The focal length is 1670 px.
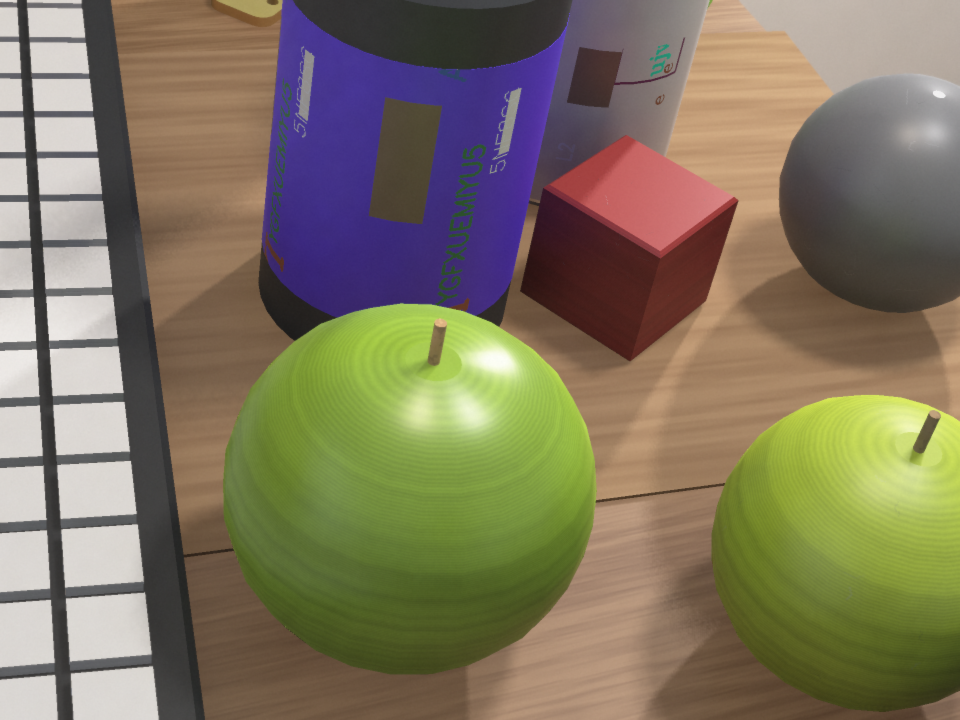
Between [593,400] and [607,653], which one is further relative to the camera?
[593,400]

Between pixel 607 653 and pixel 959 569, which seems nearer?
pixel 959 569

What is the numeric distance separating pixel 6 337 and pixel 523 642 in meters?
0.142

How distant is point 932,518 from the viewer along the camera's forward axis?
1.107ft

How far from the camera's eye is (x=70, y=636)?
337 mm

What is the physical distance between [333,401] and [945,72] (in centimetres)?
158.0

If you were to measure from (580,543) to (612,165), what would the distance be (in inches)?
5.61

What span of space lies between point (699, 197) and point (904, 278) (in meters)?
0.059

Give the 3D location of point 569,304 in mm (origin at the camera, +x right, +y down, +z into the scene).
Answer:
(24, -15, 454)

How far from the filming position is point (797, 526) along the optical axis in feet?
1.125

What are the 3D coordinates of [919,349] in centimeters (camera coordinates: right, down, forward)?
(12.5, -0.3, 47.5)

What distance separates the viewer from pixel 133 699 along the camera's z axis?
1.078 feet

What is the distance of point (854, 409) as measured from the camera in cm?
35.9

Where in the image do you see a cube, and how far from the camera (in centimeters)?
(626,245), 43.1 centimeters

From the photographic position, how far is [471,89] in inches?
14.85

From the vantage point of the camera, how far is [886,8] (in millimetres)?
1683

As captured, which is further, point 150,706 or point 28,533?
point 28,533

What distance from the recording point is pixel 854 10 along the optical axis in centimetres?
166.7
